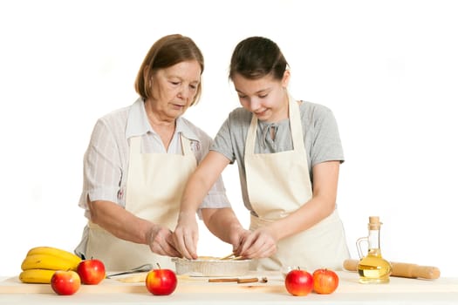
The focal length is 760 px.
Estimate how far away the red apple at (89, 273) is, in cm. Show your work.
Edges: (76, 271), (105, 271)
Real size ≈ 7.9 cm
Apparent size = 105 − 76 = 29 px
Depth = focal length × real size ÷ apparent size = 760 × 7.9 ÷ 29 = 207.0 cm
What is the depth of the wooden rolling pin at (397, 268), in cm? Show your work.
Edges: (343, 263), (440, 274)
Real size ≈ 28.4 cm
Apparent size = √((440 − 343)² + (274 − 263)²) = 98 px
Depth = focal length × real size ÷ apparent size = 760 × 28.4 ÷ 98 = 220.2 cm
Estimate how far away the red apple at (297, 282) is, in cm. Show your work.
Edges: (284, 282), (313, 282)
Real size ≈ 7.2 cm
Apparent size = 313 − 284 = 29 px
Depth = focal length × real size ÷ apparent size = 760 × 7.2 ÷ 29 = 188.7 cm
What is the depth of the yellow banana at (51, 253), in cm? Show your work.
Edges: (28, 251), (80, 258)
Real size ≈ 15.0 cm
Apparent size = √((80 − 28)² + (258 − 251)²) = 52 px
Depth = focal length × real size ÷ apparent size = 760 × 15.0 ÷ 52 = 219.2 cm
